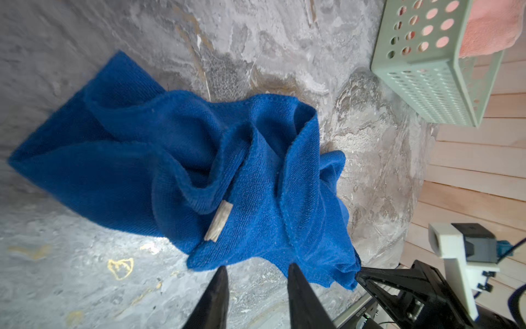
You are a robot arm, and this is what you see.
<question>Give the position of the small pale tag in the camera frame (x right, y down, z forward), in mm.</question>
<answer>[-24, 31, 111]</answer>
